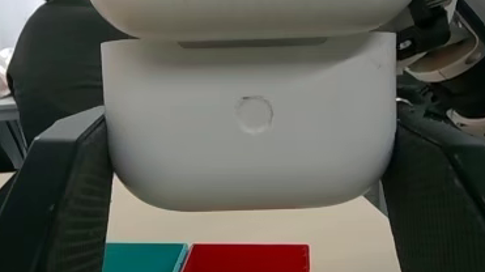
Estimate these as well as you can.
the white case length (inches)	1.9
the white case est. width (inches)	1.1
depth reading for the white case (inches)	3.3
